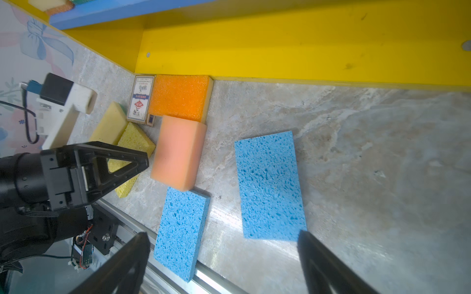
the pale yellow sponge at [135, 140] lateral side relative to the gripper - left
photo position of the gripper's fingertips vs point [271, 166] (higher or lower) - lower
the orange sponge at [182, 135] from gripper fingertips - 18.4 centimetres
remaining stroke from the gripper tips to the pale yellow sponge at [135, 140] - 22.7 centimetres
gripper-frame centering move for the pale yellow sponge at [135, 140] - left by 16.5 centimetres / down by 4.4 centimetres
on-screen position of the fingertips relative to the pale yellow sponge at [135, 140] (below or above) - below
